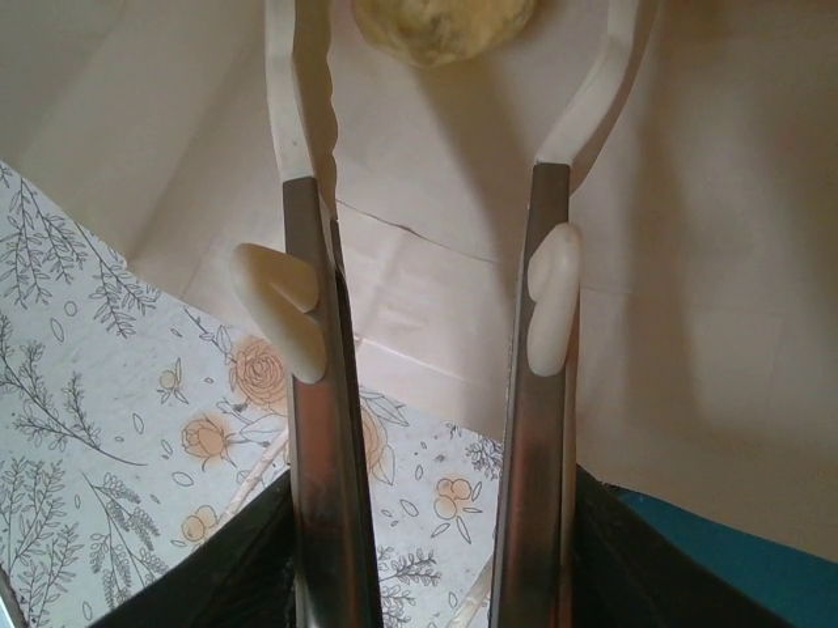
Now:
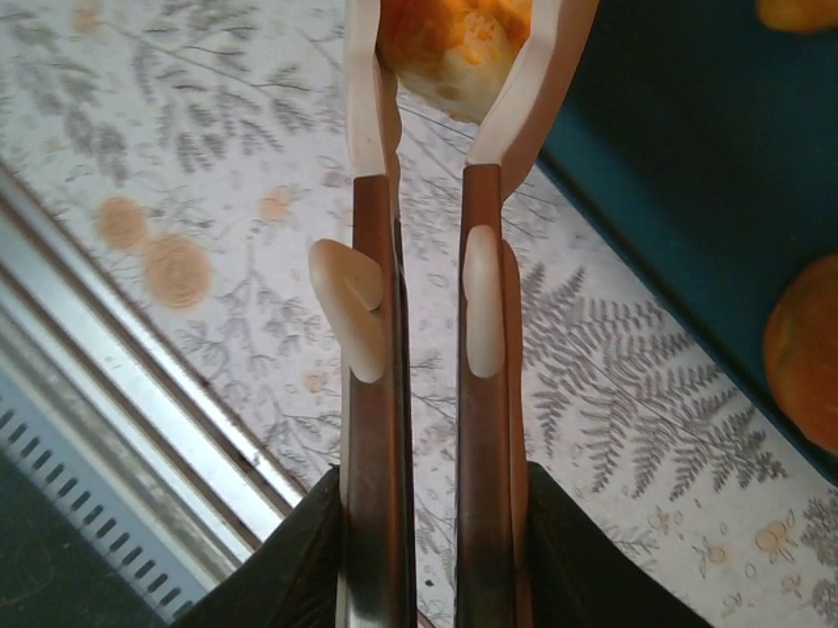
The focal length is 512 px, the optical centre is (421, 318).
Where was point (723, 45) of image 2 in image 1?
out of view
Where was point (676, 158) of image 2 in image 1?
out of view
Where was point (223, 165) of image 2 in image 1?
out of view
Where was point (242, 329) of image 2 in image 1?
out of view
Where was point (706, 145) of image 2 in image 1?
out of view
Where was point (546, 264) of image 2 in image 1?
out of view
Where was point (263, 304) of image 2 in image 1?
out of view
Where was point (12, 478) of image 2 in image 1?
out of view
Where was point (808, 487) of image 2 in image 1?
out of view
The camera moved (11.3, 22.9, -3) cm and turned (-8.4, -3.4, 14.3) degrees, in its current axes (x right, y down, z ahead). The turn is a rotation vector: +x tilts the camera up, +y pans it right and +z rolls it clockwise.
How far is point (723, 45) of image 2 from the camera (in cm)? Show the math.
In image 1: out of view, so can't triangulate
Depth ≈ 21.3 cm
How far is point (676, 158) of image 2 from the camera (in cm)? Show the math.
In image 1: out of view, so can't triangulate
Depth ≈ 22.2 cm
